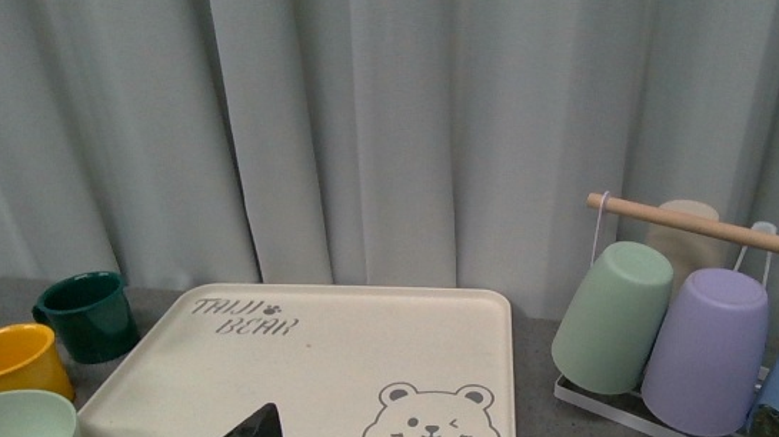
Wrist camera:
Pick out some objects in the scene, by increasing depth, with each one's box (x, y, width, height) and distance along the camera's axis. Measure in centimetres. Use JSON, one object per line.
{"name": "purple cup", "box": [642, 268, 127, 169], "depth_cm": 38.1}
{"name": "green cup", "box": [552, 241, 121, 153], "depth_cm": 42.5}
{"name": "green cup", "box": [31, 271, 108, 93], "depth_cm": 54.1}

